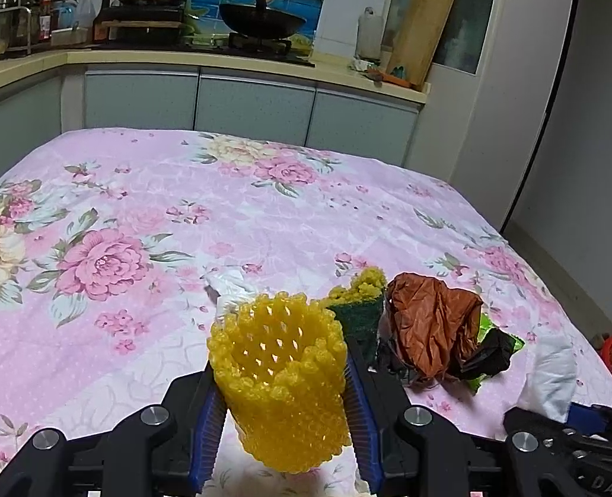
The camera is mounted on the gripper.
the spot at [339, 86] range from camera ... 108.1cm
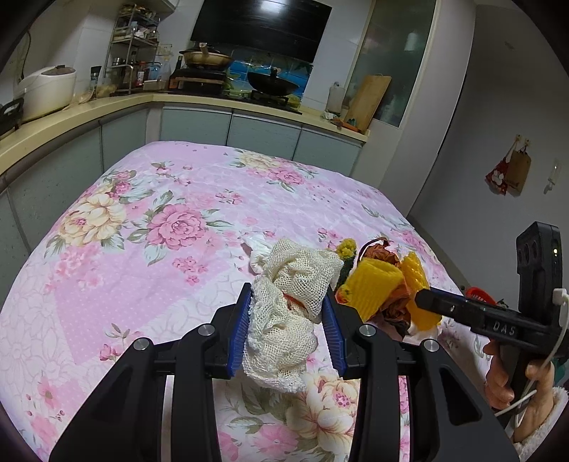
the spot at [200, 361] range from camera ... 6.0cm
